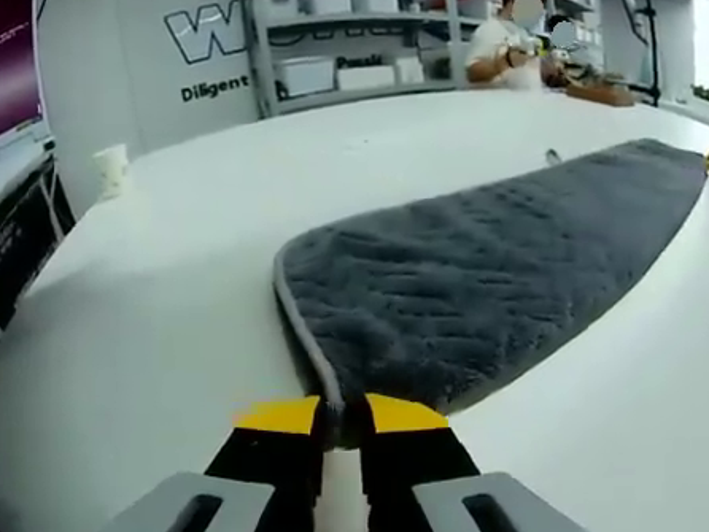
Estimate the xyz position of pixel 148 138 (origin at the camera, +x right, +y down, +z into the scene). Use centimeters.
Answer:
(-154.4, -94.3, 206.2)

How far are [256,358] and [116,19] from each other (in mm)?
2765

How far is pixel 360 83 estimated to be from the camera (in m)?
2.240

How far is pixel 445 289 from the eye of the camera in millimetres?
173

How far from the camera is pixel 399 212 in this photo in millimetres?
251

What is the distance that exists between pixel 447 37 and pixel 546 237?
11.084ft

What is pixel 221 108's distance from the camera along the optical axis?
7.444ft

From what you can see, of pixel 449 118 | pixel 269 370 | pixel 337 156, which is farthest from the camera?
pixel 449 118

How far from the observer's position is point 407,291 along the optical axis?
6.90 inches

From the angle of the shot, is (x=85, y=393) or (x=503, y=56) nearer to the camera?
(x=85, y=393)

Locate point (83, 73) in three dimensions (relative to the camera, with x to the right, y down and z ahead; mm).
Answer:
(-1908, -1337, 1500)

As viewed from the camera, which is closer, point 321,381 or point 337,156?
point 321,381

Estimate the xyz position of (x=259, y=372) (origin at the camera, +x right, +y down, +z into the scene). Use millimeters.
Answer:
(-46, 53, 155)

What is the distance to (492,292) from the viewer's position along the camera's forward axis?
168 mm

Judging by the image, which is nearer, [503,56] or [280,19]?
[503,56]

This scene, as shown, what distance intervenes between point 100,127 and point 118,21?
0.831m

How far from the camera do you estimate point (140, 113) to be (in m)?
1.944

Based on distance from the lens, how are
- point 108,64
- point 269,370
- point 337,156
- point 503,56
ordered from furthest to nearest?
point 108,64
point 503,56
point 337,156
point 269,370

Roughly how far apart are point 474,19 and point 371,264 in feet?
9.830

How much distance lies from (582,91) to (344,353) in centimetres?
153.3

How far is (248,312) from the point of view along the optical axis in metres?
0.195

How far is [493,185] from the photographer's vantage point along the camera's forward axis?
0.278 meters

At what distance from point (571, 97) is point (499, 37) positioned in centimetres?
48.6
